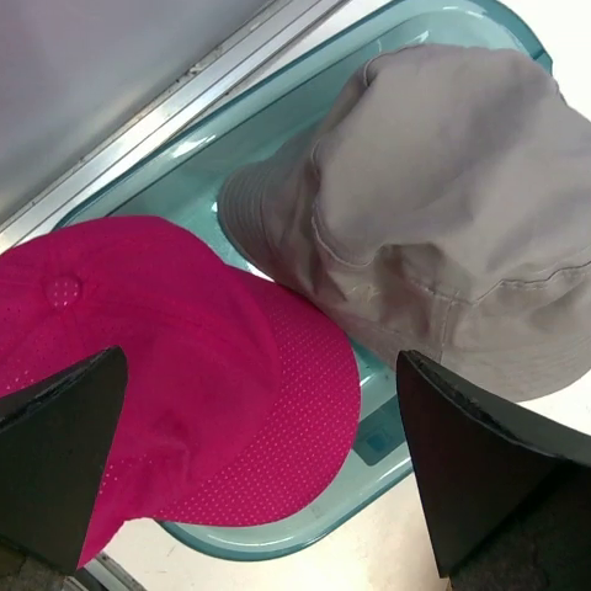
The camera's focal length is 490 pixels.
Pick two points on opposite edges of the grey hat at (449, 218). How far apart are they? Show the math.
Real size: about 18.7 cm
Endpoints: (360, 341), (552, 79)
Apparent size = sqrt((552 - 360)^2 + (341 - 79)^2) = 325 px
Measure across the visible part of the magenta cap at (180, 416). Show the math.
Real size: about 21.5 cm
Endpoints: (20, 245), (277, 520)
Apparent size = sqrt((277 - 20)^2 + (520 - 245)^2) = 376 px
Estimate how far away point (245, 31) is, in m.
0.387
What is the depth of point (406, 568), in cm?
41.3
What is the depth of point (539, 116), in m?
0.217
